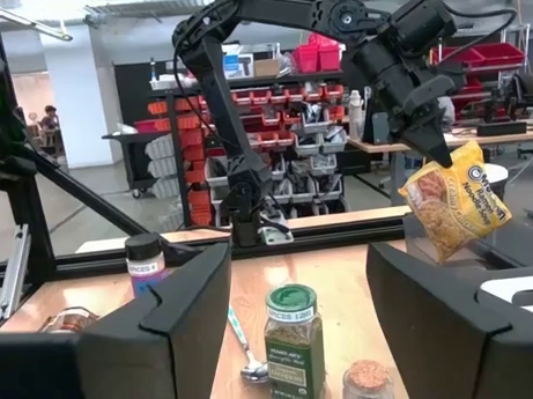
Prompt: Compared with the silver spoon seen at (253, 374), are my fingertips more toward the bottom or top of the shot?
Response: The fingertips are nearer the top of the shot than the silver spoon seen at (253, 374).

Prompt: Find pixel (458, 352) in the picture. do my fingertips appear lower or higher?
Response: The fingertips are higher in the picture.

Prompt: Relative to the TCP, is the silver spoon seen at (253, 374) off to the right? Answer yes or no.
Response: No.

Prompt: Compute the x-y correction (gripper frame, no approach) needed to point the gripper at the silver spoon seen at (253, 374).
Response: It's 0.02 m left and 0.25 m down.

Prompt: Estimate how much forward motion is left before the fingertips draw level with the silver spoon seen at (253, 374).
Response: 0.19 m along the approach axis.

